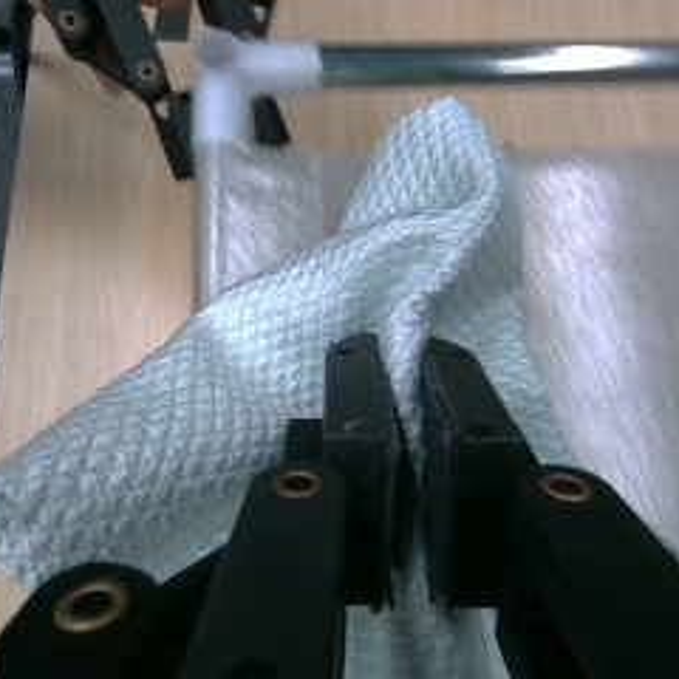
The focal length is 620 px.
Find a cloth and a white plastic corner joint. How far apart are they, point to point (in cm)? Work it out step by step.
Cloth: pixel (120, 488), depth: about 8.7 cm
White plastic corner joint: pixel (247, 69), depth: about 17.2 cm
Offset across the image: about 9.7 cm
Depth offset = 17.2 - 8.7 = 8.5 cm
Total distance = sqrt(offset across the image^2 + depth offset^2) = sqrt(9.7^2 + 8.5^2) = 12.9 cm
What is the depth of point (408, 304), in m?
0.105
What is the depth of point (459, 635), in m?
0.084
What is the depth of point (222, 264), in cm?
16.0
